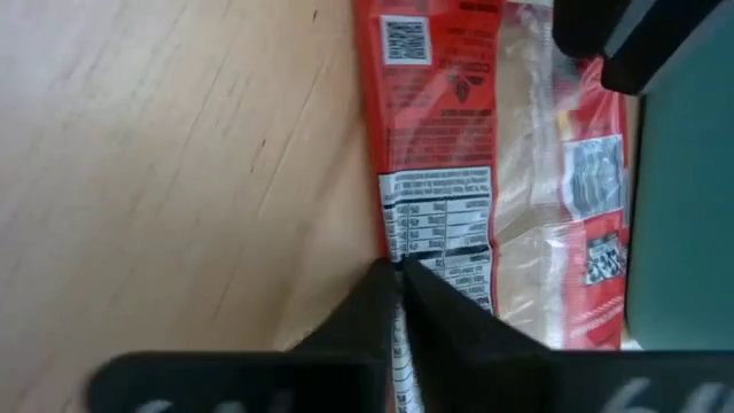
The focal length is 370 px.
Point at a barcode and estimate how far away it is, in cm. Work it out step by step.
Location: (594, 189)
Edges: (591, 139), (596, 216)
Apparent size = √((596 − 591)² + (216 − 139)²) = 77 px
Real size ≈ 2.8 cm
Depth = focal length × real size ÷ apparent size = 370 × 2.8 ÷ 77 = 13.5 cm
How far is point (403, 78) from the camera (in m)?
0.09
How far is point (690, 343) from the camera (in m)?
0.20
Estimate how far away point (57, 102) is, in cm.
5.0
